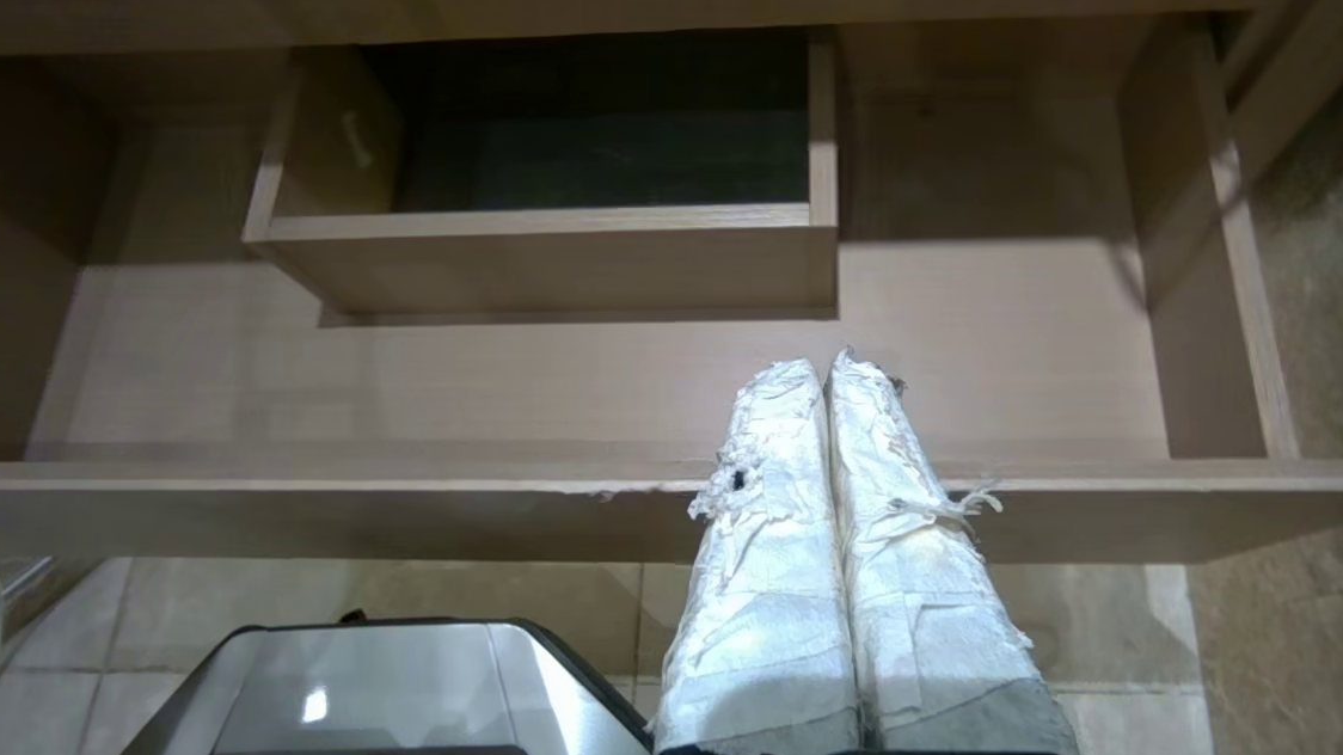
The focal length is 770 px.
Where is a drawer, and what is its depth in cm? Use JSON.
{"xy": [563, 178], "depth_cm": 72.8}
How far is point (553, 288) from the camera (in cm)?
60.1
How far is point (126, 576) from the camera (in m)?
0.857
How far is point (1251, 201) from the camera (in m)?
0.658
